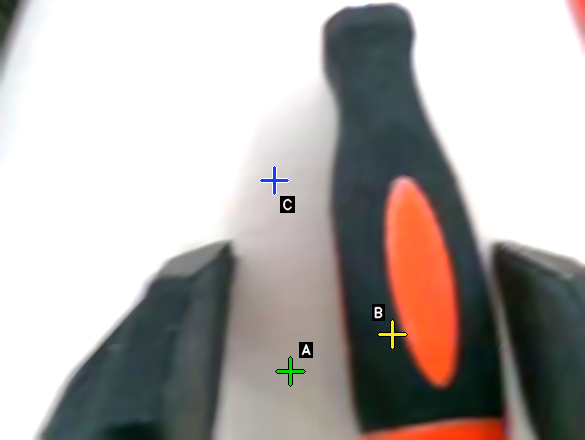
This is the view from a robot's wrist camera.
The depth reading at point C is four inches.
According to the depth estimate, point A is four inches from the camera.
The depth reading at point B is three inches.
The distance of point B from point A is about one inch.
